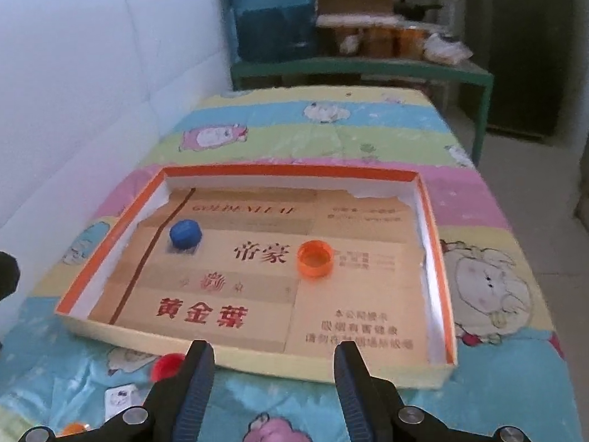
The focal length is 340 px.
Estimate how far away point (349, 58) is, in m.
0.88
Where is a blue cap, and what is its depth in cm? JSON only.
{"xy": [184, 233], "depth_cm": 31.0}
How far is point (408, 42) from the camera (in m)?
0.85
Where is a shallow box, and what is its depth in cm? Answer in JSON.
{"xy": [438, 279], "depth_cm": 23.7}
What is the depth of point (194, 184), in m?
0.40
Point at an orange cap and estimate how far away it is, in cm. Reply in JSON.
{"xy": [316, 258], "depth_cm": 28.7}
